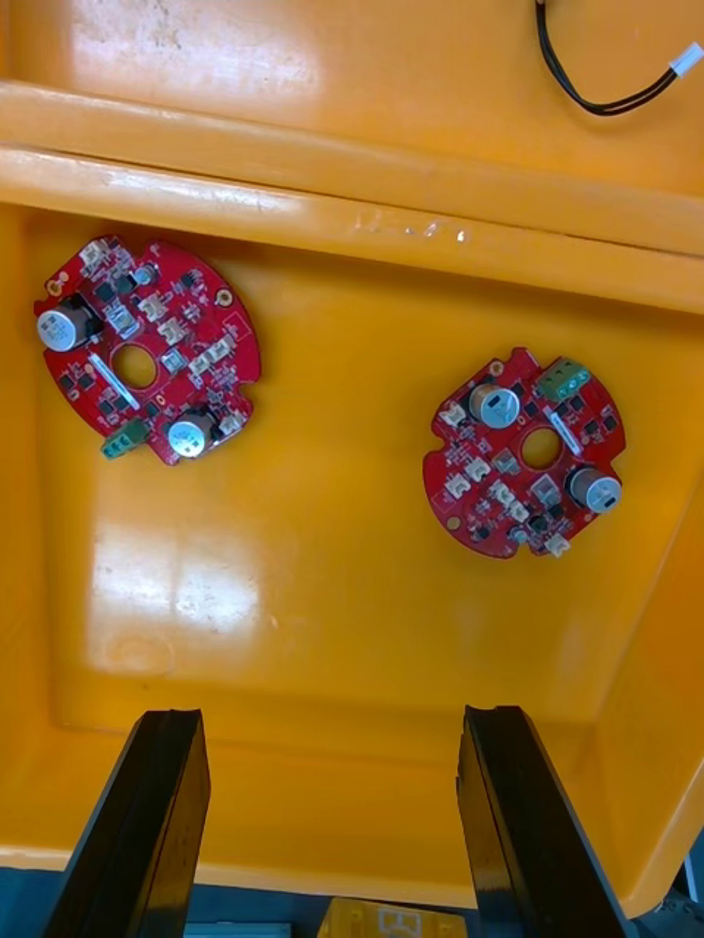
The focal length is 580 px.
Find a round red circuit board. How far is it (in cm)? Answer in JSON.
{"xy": [484, 490], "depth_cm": 25.0}
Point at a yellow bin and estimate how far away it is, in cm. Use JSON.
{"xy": [382, 210], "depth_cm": 16.2}
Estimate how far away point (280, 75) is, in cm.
20.5
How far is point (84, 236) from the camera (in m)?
0.224
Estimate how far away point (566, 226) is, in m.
0.164
